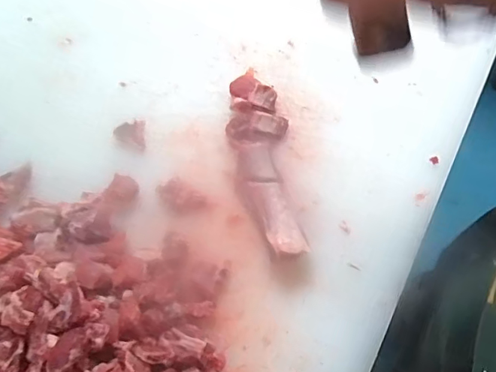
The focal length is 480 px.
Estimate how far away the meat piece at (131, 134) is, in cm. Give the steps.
Opposite edges: (113, 134), (144, 134)
Actual size ~ 3.8 cm
Apparent size = 144 - 113 = 31 px
Depth = focal length * actual size / apparent size = 480 * 3.8 / 31 = 58.8 cm
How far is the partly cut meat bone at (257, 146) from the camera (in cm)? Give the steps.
Opposite edges: (247, 71), (278, 254)
Actual size ~ 21.4 cm
Apparent size = sqrt((278 - 247)**2 + (254 - 71)**2) = 186 px
Depth = focal length * actual size / apparent size = 480 * 21.4 / 186 = 55.2 cm
